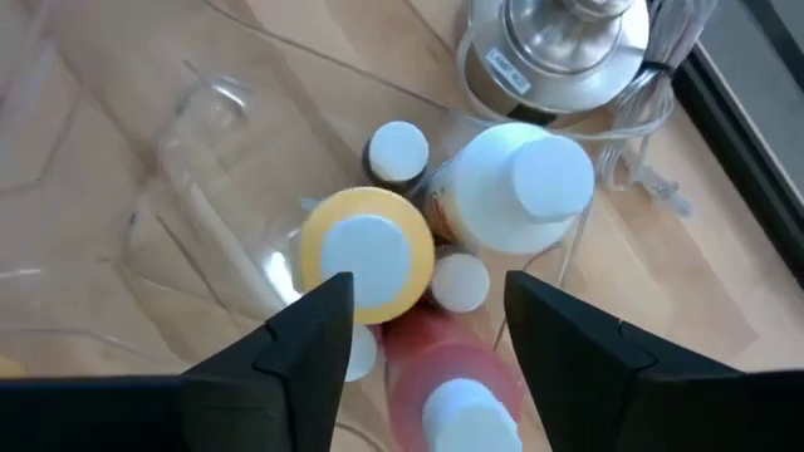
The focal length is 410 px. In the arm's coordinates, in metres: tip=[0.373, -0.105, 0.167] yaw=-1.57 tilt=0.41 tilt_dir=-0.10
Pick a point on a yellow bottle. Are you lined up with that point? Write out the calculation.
Yellow bottle: pixel (364, 251)
Going straight down, the gripper lands at: (422, 278)
Error right in the picture ≈ -0.021 m
Error up in the picture ≈ 0.010 m
Picture right, in the arm's axes = (cos(yaw), sin(yaw)) = (cos(-1.57), sin(-1.57)) = (0.001, -1.000)
Picture up, in the arm's axes = (-sin(yaw), cos(yaw)) = (1.000, 0.001)
Move = error right · picture right + error up · picture up = -0.021 · (0.001, -1.000) + 0.010 · (1.000, 0.001) = (0.010, 0.021) m
Goal = tip + move = (0.373, -0.105) + (0.010, 0.021) = (0.383, -0.084) m
Distance to move = √(0.010² + 0.021²) = 0.023 m
Lined up (within 0.02 m)? 0.023 ≥ 0.02, so no
